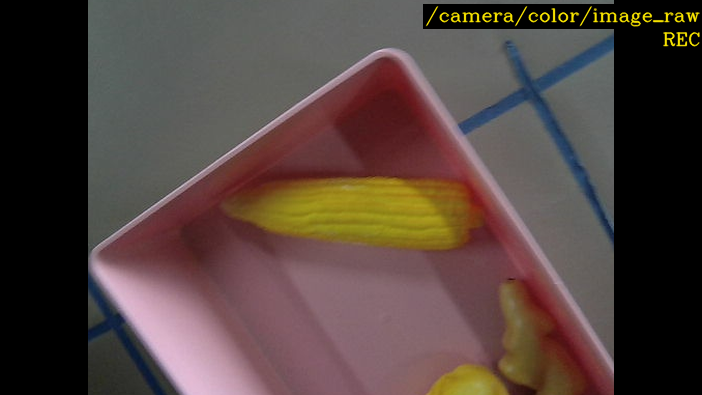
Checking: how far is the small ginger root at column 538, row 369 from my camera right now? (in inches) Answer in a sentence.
I'd estimate 14.4 inches.

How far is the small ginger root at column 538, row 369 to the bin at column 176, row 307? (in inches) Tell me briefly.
11.0 inches or so.

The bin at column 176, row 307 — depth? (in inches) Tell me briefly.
Roughly 14.5 inches.

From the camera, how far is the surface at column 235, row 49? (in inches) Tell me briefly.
Around 14.8 inches.

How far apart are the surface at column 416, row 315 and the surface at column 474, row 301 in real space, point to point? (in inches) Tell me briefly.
Approximately 1.9 inches.

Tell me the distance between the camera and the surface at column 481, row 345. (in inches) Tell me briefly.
About 15.0 inches from the camera.

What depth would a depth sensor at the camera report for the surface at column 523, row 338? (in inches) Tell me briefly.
Looks like 14.3 inches.

